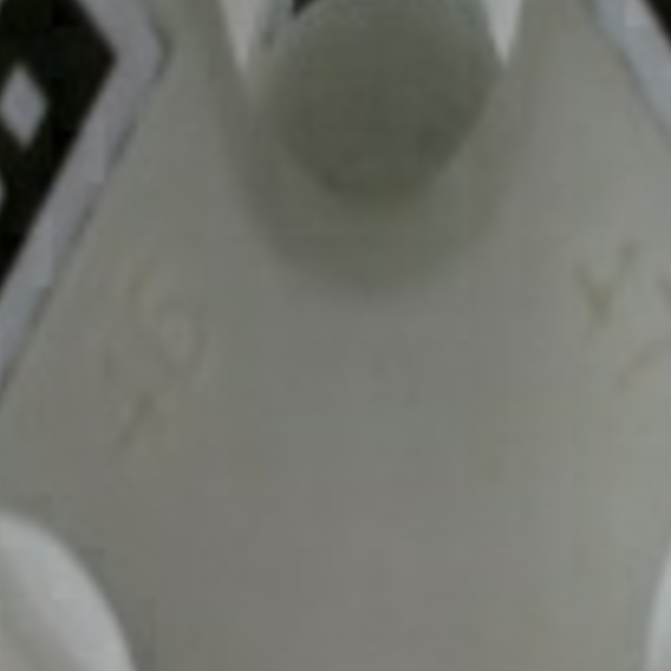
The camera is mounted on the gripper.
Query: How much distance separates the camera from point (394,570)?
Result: 83 mm
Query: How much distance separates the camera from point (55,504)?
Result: 82 mm
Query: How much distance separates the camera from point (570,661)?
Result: 85 mm
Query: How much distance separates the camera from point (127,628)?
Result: 84 mm
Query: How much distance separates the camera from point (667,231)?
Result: 76 mm
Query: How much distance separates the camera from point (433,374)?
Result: 79 mm
